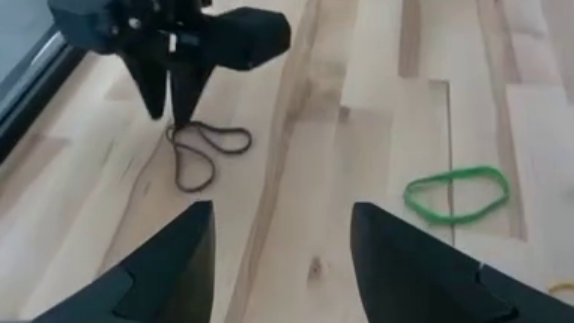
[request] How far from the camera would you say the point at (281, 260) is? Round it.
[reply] 13 in
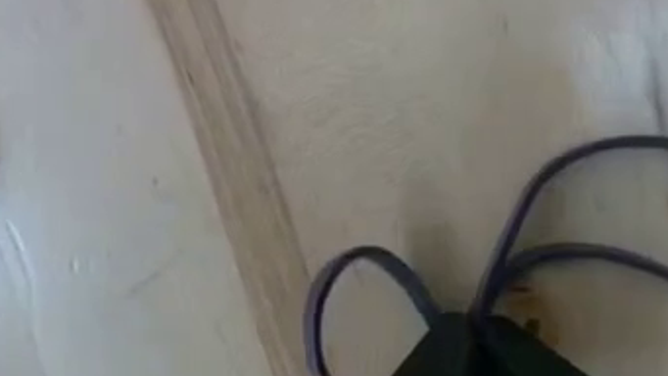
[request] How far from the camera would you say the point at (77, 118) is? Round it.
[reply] 4 in
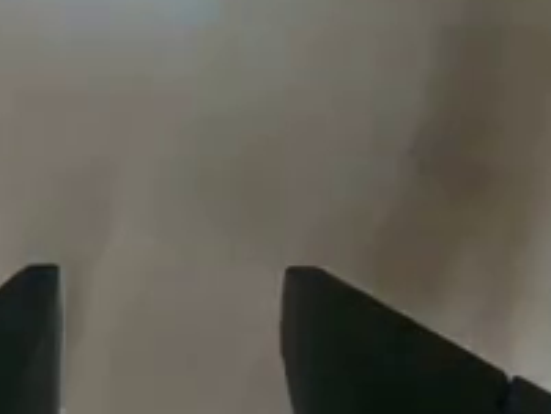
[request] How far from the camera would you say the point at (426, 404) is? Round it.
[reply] 3 in
